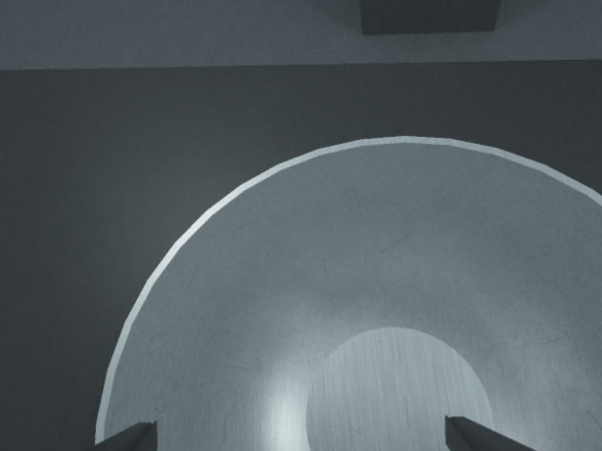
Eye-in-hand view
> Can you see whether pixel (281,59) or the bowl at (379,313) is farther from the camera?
Pixel (281,59).
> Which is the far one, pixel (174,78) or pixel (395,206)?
Pixel (174,78).
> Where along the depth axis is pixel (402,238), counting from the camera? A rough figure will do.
Approx. 21cm.
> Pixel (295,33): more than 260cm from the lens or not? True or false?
False.
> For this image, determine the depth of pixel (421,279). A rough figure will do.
Approx. 22cm.
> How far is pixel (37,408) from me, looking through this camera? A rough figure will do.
Approx. 24cm.
